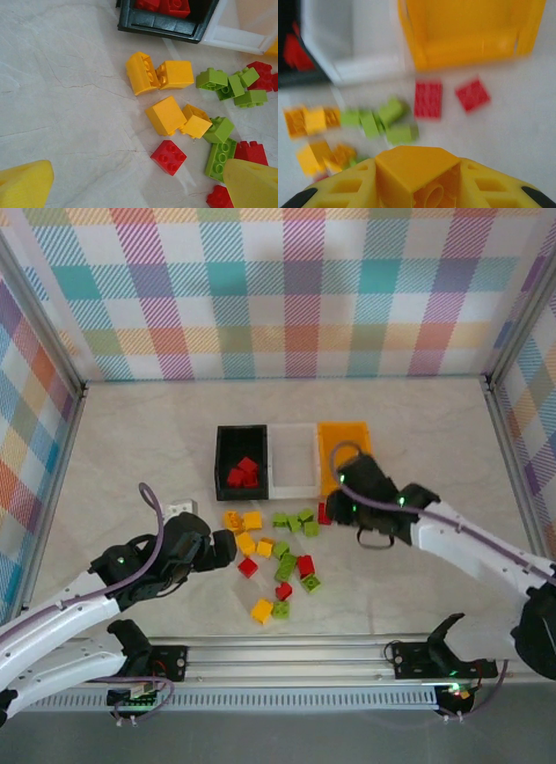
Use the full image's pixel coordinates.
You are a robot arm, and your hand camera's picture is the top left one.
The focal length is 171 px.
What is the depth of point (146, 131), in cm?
22.8
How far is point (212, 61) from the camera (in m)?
0.282
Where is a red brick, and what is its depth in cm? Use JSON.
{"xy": [169, 157], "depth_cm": 21.0}
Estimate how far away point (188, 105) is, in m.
0.239
